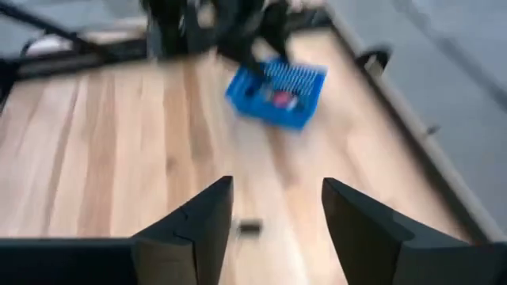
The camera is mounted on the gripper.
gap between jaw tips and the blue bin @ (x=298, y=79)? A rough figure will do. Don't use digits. Sixteen inches
